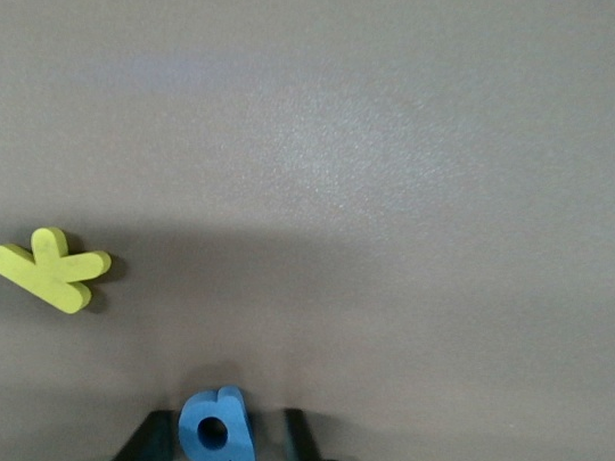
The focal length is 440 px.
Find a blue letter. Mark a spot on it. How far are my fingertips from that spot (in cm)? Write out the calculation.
Where the fingertips would meet: at (226, 430), depth ≈ 16.4 cm
Blue letter: at (215, 436), depth ≈ 15.1 cm
Forward = object depth − fingertip depth = 15.1 − 16.4 = -1.3 cm
Right of the fingertips ≈ -0.3 cm
Down from the fingertips ≈ -0.3 cm
Straight-line distance = √(forward² + right² + down²) = √((-1.3)² + (-0.3)² + (-0.3)²) = 1.4 cm
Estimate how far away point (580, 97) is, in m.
0.14
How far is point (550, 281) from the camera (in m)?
0.15
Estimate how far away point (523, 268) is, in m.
0.14
